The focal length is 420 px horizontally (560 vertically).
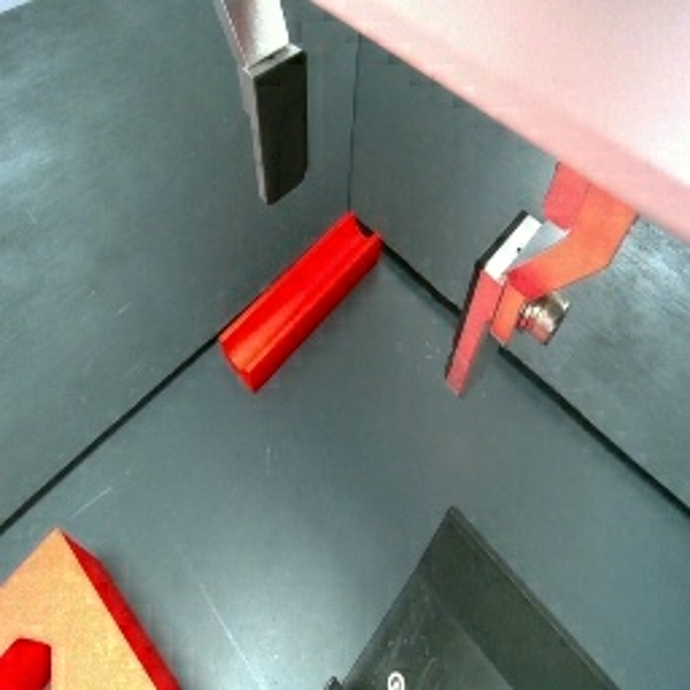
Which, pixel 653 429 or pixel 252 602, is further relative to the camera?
pixel 653 429

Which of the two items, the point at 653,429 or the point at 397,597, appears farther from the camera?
the point at 653,429

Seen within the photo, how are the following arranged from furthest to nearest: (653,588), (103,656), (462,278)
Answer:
1. (462,278)
2. (653,588)
3. (103,656)

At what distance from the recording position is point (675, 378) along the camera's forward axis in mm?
280

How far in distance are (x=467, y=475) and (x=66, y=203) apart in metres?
0.31

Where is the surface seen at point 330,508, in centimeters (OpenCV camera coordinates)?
(-0.5, 8.2, 29.0)

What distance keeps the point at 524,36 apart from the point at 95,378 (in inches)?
12.54

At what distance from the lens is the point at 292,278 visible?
358 millimetres

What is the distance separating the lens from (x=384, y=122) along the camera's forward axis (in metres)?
0.39

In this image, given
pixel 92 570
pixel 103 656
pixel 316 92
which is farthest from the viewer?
pixel 316 92

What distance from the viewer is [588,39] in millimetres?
60

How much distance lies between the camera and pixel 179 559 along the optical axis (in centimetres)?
27.5

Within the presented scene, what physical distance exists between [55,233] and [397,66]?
0.30 metres

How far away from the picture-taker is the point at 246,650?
25.1 cm

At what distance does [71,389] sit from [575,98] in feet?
1.07

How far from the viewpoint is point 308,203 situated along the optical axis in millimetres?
384

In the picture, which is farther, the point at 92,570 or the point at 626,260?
the point at 626,260

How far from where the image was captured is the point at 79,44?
0.29 metres

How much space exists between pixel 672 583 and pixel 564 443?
0.09 metres

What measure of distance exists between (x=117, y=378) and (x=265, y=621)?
6.67 inches

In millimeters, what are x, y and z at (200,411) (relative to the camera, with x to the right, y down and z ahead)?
(-104, 36, 324)

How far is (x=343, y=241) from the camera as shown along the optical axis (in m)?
0.39

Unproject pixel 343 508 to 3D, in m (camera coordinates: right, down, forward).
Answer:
(0.005, 0.082, 0.290)
